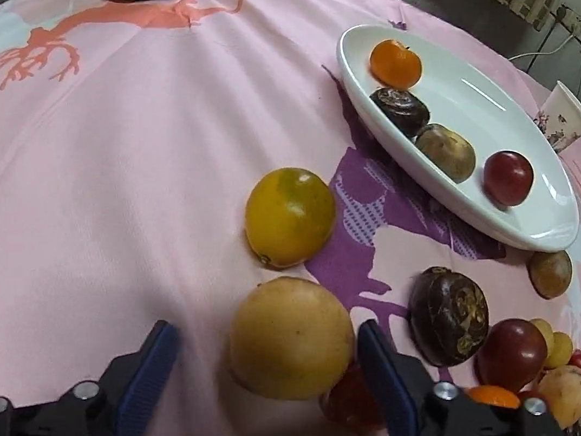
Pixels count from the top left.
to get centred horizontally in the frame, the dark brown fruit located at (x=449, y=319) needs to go left.
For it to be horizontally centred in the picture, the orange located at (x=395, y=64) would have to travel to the left.
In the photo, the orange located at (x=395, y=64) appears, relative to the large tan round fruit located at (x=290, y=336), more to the right.
